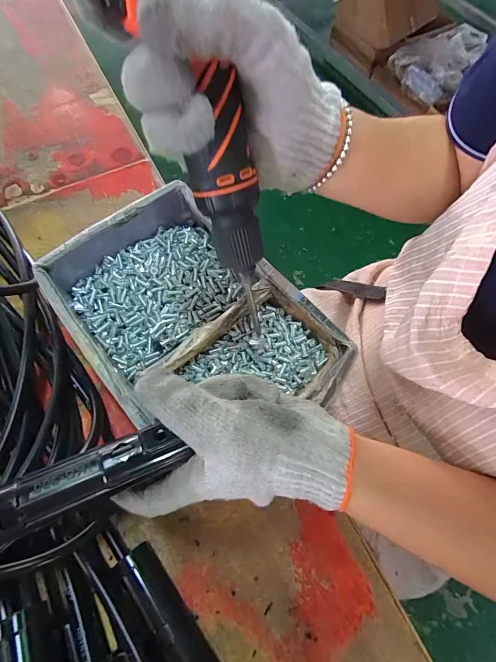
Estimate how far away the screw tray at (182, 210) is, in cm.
32.5
